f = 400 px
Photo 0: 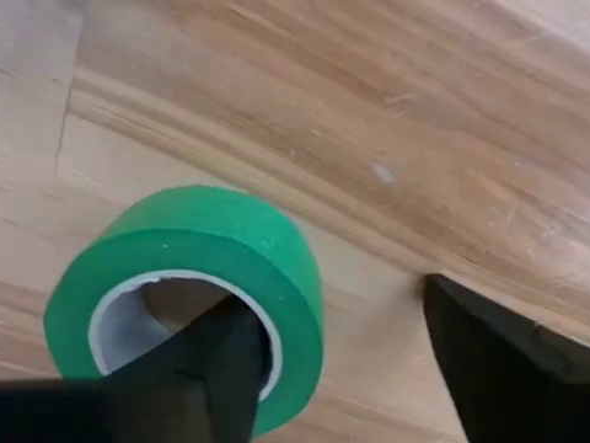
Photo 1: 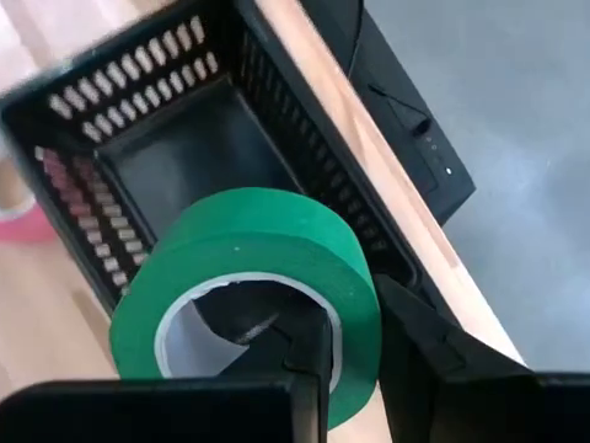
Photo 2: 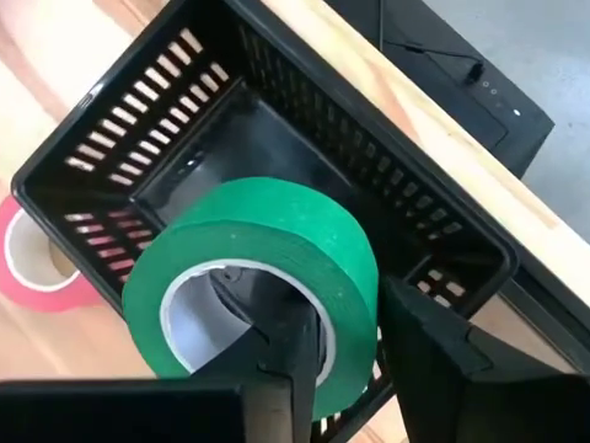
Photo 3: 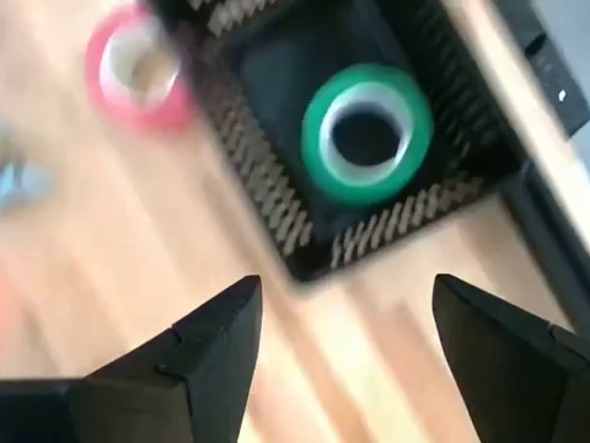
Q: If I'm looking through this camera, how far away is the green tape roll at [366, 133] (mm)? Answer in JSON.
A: {"result_mm": 200}
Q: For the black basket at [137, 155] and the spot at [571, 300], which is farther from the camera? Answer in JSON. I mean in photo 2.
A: {"result": "black basket at [137, 155]"}
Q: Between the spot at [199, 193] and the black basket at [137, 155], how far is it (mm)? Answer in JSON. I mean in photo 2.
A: {"result_mm": 33}
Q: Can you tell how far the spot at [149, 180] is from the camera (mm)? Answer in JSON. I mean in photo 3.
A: {"result_mm": 243}
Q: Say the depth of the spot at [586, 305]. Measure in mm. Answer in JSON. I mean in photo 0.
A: {"result_mm": 119}
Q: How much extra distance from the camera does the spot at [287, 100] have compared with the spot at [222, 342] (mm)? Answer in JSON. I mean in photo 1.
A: {"result_mm": 64}
